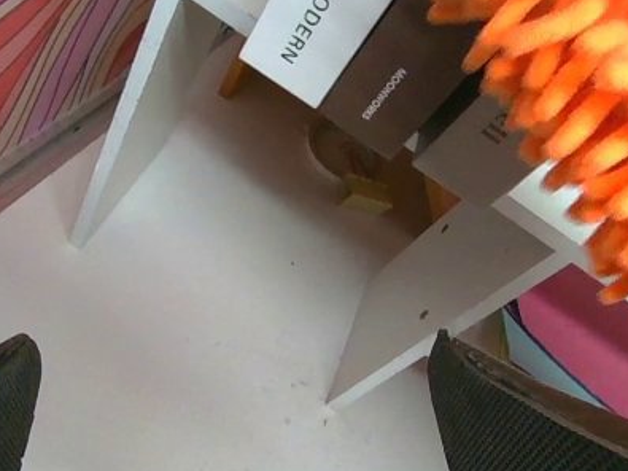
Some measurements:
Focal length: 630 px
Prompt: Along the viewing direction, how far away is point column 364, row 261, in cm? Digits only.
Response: 63

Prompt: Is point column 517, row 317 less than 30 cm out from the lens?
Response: no

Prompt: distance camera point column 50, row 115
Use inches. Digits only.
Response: 22

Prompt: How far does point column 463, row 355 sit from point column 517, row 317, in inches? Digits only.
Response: 14

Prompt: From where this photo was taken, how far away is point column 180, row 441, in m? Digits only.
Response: 0.43

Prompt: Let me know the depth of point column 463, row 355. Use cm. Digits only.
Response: 13

